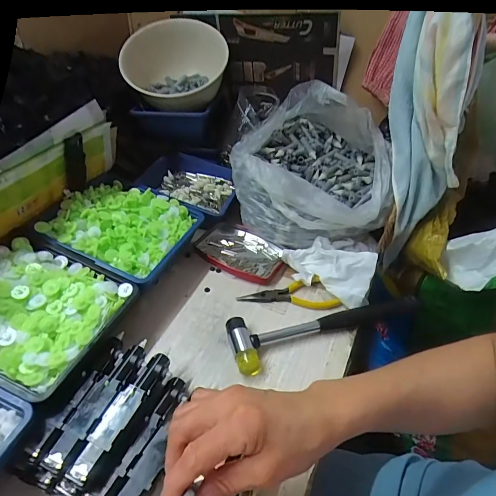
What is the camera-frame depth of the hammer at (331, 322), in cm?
42.1
